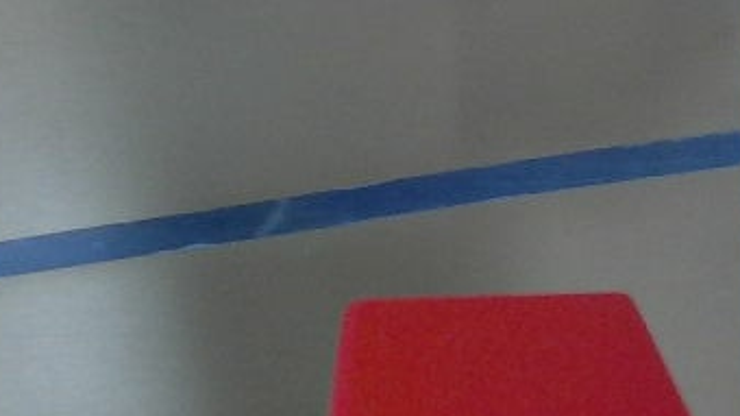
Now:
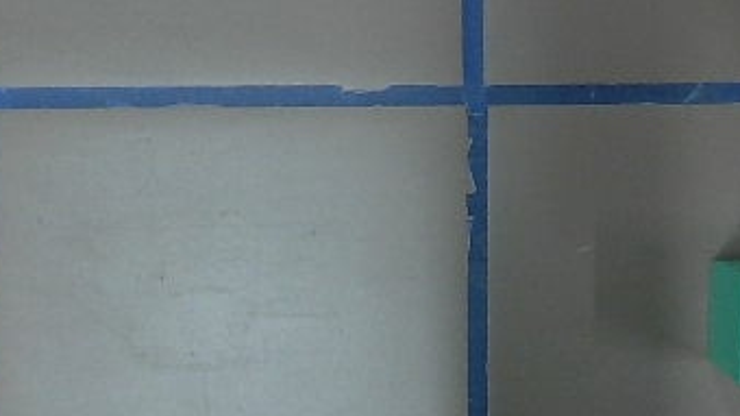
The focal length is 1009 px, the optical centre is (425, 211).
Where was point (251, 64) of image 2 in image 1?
out of view
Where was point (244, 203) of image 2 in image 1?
out of view
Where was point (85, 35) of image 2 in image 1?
out of view
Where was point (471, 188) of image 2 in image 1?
out of view
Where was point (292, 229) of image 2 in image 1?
out of view
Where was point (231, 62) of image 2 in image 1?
out of view
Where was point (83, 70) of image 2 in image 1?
out of view
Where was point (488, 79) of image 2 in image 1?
out of view
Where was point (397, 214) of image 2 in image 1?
out of view
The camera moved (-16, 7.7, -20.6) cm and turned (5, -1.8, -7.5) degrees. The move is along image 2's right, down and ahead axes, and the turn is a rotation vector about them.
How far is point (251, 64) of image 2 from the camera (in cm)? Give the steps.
Same point in image 1: out of view, so can't triangulate
Estimated depth ≈ 47.6 cm
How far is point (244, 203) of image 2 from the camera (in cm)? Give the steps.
Same point in image 1: out of view, so can't triangulate
Estimated depth ≈ 48.2 cm
